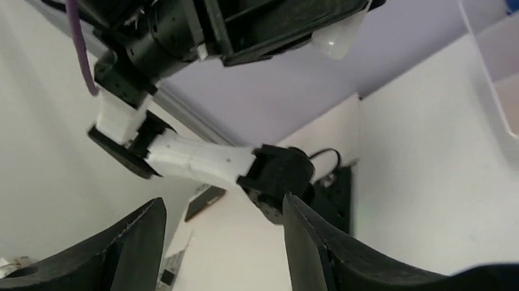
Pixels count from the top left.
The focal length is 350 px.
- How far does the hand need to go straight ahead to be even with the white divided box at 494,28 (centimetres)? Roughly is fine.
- Roughly 20 cm.
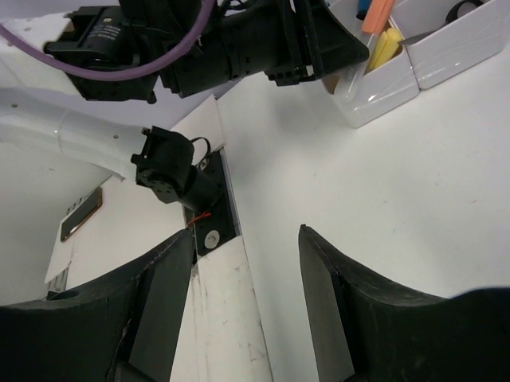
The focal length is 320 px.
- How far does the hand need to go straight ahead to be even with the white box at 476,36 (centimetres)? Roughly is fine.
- Roughly 25 cm.
